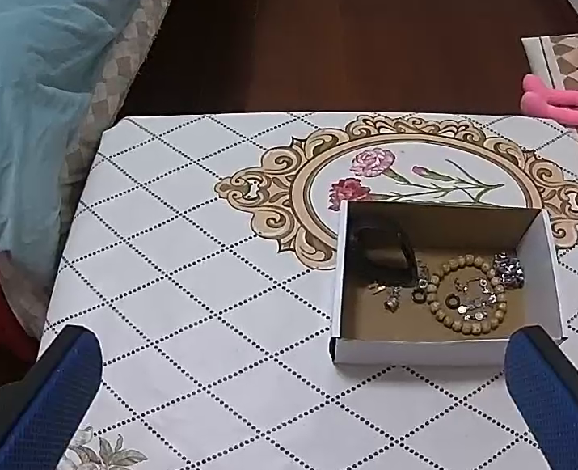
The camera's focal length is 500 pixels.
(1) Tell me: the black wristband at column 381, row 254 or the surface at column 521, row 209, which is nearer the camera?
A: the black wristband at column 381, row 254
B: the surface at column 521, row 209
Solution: B
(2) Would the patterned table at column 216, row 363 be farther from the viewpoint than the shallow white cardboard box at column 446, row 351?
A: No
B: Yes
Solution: B
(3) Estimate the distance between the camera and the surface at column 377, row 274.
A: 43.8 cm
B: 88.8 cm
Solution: A
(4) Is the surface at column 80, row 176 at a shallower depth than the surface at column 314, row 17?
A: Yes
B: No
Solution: A
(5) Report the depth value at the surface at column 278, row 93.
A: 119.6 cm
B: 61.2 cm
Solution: A
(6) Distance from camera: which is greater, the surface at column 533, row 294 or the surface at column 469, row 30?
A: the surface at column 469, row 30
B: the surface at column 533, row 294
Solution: A
